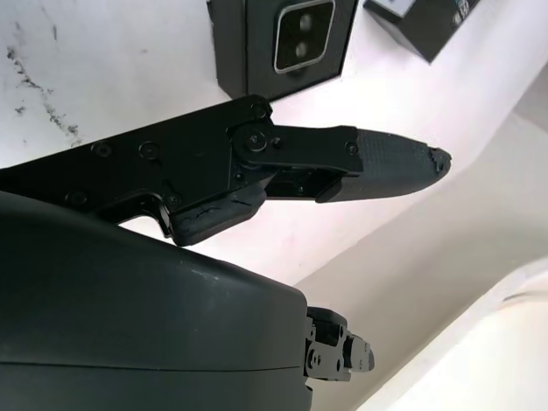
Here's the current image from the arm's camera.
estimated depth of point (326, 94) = 319 mm
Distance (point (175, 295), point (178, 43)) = 183 mm
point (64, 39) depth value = 172 mm
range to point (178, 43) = 204 mm
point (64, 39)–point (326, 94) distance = 213 mm
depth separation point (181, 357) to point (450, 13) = 211 mm
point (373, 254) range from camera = 989 mm
